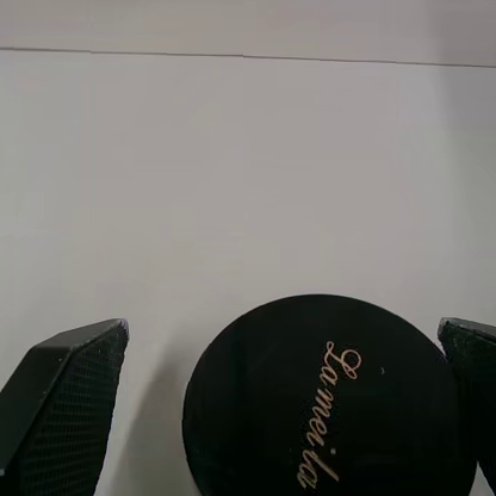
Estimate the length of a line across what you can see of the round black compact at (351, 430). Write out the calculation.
Real size: about 4.6 cm
Edges: (190, 466), (460, 406)
Size in pixels = sqrt((460 - 190)^2 + (466 - 406)^2) = 277 px
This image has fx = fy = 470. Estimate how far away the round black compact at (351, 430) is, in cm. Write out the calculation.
Distance = focal length * real size / size in pixels = 470 * 4.6 / 277 = 7.8 cm
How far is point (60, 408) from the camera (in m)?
0.065
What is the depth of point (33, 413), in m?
0.060
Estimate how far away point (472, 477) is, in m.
0.072
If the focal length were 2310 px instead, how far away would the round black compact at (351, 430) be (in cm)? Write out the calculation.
Distance = focal length * real size / size in pixels = 2310 * 4.6 / 277 = 38.4 cm
